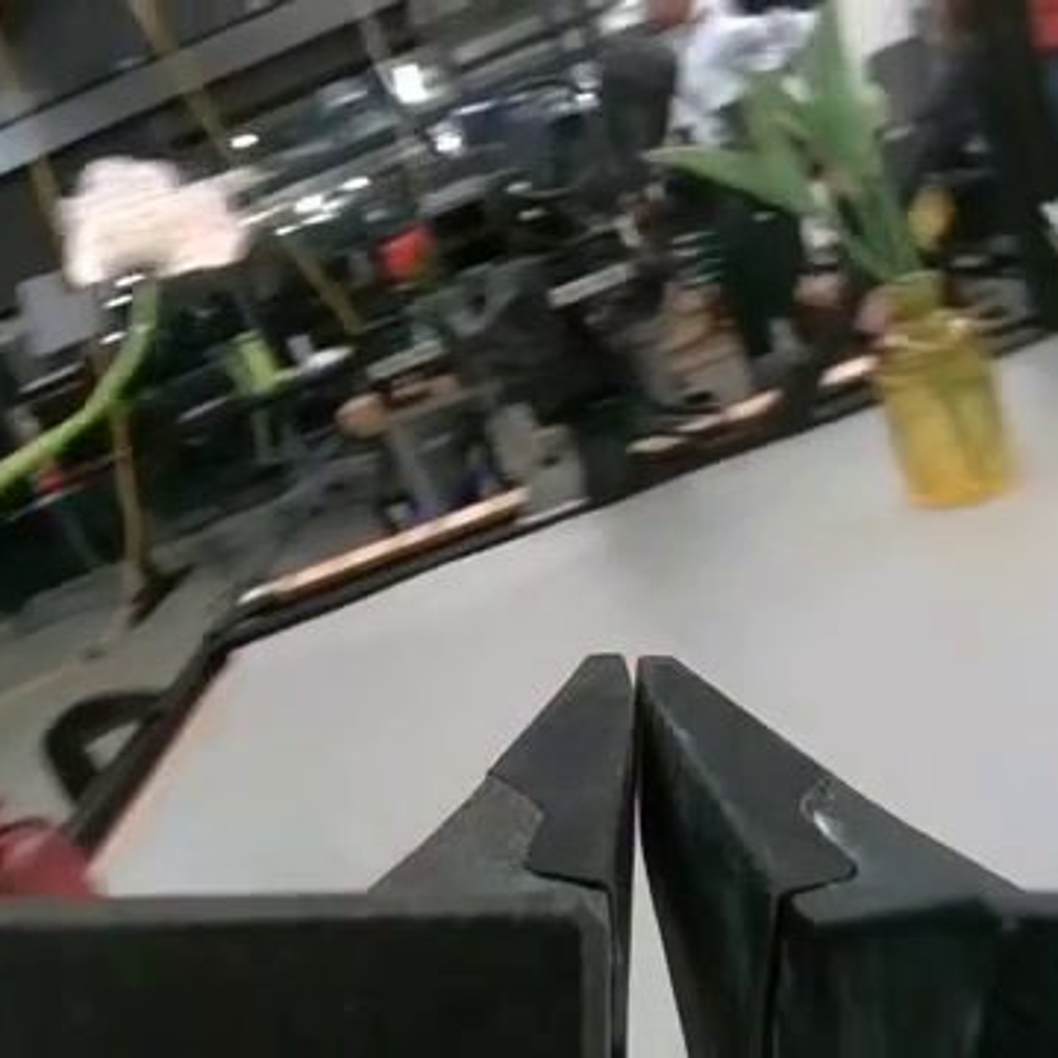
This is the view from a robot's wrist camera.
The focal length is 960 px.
Let me know the length of the vase seen at (933,377). (in inches)
5 in.
